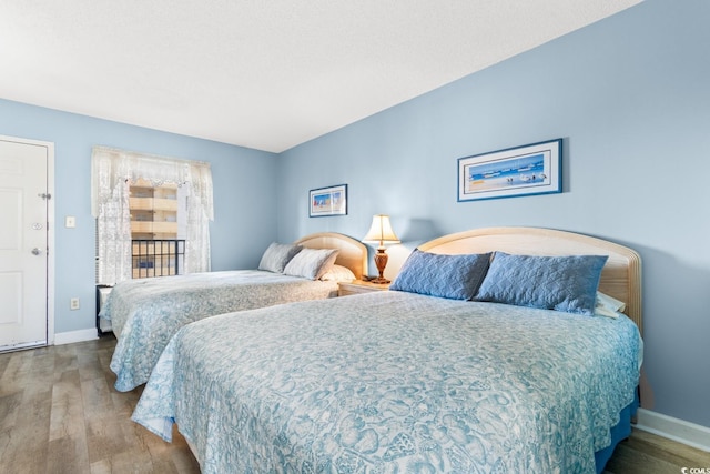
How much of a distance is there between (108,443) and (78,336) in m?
2.39

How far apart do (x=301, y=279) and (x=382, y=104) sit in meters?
1.85

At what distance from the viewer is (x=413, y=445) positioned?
0.71 metres

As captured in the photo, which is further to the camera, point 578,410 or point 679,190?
point 679,190

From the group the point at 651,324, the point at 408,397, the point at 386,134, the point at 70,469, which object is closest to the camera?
the point at 408,397

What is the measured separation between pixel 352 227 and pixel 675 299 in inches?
107

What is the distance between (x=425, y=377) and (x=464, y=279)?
138 centimetres

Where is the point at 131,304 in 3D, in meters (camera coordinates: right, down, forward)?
(-1.62, 0.49, 2.55)

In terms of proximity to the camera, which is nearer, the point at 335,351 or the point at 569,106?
the point at 335,351

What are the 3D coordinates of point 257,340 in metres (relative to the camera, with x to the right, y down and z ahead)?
(-0.37, 0.39, 1.34)

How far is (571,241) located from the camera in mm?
2168

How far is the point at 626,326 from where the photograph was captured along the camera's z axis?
169 cm

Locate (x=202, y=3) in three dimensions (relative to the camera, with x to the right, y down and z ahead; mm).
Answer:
(-840, -1283, 1938)

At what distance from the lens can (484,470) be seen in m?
0.70

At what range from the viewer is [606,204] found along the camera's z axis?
2.09 meters

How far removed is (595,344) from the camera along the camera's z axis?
1395 millimetres

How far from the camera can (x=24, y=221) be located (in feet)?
11.0

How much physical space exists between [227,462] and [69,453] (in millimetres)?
1247

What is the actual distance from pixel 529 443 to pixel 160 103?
3765 millimetres

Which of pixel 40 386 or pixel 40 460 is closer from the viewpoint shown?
pixel 40 460

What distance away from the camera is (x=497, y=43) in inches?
92.0

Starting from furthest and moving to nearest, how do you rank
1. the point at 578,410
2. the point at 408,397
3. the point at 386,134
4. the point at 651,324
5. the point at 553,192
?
1. the point at 386,134
2. the point at 553,192
3. the point at 651,324
4. the point at 578,410
5. the point at 408,397

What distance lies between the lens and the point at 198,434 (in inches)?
53.1
